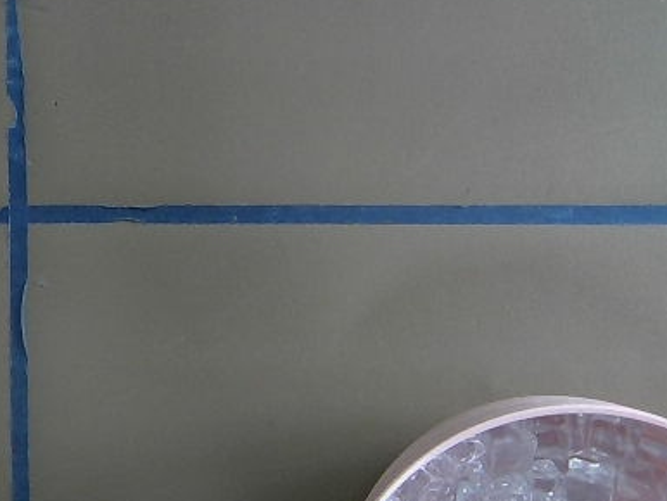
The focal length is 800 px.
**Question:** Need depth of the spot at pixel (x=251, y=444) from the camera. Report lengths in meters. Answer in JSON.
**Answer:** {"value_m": 0.426}

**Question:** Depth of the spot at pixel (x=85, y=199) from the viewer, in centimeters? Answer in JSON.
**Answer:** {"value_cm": 40.8}

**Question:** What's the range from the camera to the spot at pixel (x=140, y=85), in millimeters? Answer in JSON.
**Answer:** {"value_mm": 402}

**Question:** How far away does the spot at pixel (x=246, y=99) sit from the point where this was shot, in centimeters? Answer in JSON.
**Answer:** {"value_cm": 40.4}

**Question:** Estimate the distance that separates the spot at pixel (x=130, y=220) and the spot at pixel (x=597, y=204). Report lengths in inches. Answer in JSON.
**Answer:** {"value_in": 9.4}

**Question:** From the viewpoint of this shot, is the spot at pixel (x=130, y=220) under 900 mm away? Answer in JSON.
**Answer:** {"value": true}

